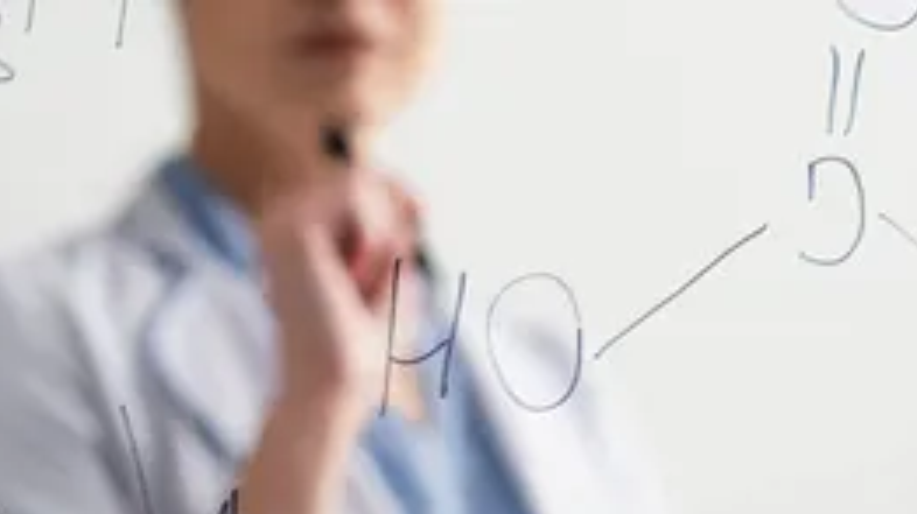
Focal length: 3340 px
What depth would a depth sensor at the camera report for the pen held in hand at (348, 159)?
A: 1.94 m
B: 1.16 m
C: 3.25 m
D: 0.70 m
A
